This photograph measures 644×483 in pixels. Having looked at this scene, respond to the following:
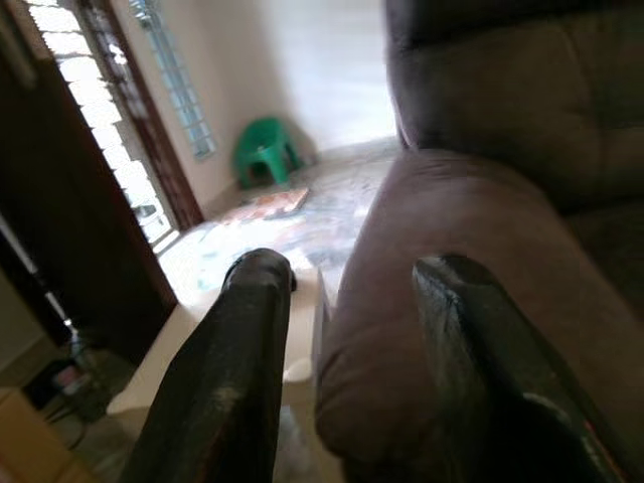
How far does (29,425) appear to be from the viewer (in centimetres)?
72.4

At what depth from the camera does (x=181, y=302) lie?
93.8cm

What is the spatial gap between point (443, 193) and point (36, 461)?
83.9 cm

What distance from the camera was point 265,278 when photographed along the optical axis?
0.08 meters

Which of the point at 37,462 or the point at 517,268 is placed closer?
the point at 517,268

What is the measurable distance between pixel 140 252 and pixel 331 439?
73.2cm

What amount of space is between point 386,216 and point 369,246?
76 mm

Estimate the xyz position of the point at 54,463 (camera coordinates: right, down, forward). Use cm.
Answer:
(-50.1, 42.0, 74.8)

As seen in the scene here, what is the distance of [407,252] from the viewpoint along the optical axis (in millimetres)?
394

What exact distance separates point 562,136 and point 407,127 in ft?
0.91

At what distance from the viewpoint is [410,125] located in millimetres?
768

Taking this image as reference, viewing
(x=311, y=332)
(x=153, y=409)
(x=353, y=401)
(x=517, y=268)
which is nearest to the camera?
(x=153, y=409)

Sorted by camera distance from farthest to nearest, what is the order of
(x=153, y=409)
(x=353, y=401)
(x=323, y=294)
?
1. (x=323, y=294)
2. (x=353, y=401)
3. (x=153, y=409)

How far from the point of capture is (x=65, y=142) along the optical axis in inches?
31.99

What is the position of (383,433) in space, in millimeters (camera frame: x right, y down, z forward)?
(38, 127, 261)

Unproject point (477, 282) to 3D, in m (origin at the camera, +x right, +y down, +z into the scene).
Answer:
(0.029, 0.009, 0.077)

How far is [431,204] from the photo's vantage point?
49.1 centimetres

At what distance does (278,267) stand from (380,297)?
262mm

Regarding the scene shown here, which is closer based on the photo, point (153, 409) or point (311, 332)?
point (153, 409)

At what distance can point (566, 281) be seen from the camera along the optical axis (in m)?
0.36

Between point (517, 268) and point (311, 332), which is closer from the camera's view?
point (517, 268)

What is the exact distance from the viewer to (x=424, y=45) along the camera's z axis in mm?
743

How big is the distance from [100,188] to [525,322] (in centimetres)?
90.2
